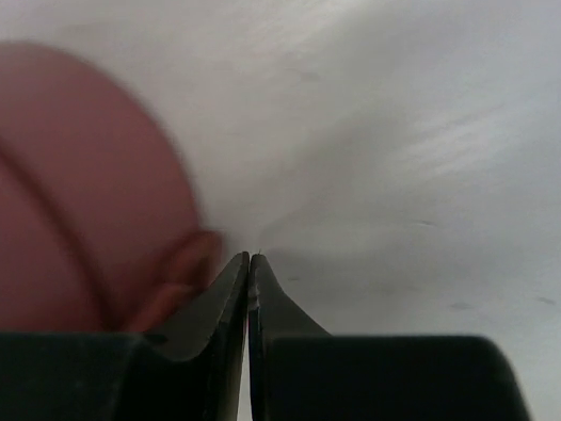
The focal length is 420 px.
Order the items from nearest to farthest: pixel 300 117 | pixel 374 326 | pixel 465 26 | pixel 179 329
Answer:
pixel 179 329 < pixel 465 26 < pixel 300 117 < pixel 374 326

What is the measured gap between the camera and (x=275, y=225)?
16.4cm

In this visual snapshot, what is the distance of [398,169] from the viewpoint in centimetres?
14.6

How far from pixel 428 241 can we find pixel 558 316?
0.055 meters

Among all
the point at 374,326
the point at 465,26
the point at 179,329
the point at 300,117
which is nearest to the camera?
the point at 179,329

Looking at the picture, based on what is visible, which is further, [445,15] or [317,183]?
[317,183]

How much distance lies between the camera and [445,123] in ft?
0.449

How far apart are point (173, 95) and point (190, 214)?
1.77 inches

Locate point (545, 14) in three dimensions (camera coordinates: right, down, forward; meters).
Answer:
(0.075, -0.055, 0.120)

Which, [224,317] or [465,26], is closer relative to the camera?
[224,317]

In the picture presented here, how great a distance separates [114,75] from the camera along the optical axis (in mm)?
155

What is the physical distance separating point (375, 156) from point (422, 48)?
0.037 meters

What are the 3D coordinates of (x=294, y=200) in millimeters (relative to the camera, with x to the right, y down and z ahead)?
(5, -4, 159)

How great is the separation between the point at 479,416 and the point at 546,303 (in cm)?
14.9

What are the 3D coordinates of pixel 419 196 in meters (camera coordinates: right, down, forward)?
(0.049, -0.005, 0.148)

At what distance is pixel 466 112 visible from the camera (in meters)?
0.134

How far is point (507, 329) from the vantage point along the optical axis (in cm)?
16.0

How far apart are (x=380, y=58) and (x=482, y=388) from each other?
0.395ft

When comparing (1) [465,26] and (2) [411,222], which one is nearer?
(1) [465,26]

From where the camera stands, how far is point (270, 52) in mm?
140

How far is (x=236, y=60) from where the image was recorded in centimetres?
14.3

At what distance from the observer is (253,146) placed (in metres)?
0.154

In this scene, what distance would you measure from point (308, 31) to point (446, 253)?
9.1 cm
